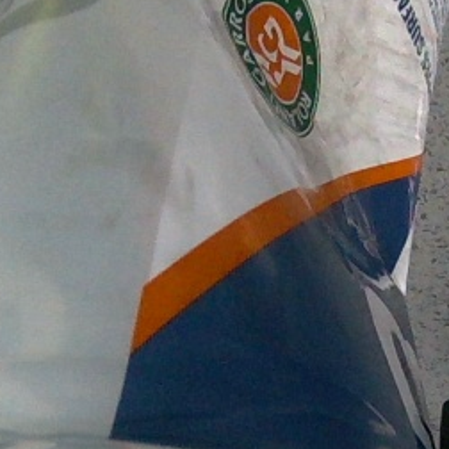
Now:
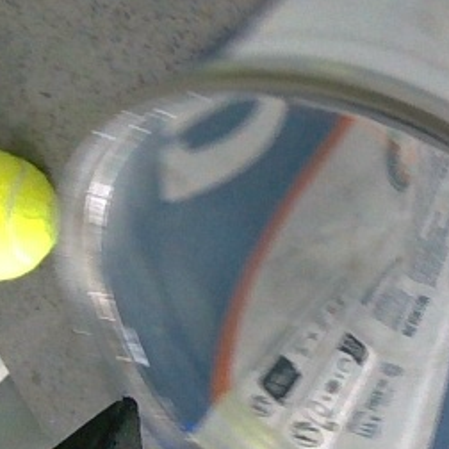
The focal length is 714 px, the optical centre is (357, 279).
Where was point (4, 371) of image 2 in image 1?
out of view
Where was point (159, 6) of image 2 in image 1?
out of view
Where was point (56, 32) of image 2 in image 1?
out of view
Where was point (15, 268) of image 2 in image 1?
out of view
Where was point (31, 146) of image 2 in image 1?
out of view
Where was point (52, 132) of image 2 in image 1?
out of view
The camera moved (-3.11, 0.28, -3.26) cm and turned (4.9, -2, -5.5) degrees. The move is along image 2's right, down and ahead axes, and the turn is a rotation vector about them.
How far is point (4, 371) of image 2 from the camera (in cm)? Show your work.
Same point in image 1: out of view, so can't triangulate
Depth by eye ≈ 52.7 cm
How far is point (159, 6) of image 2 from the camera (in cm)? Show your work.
Same point in image 1: out of view, so can't triangulate
Depth by eye ≈ 31.2 cm
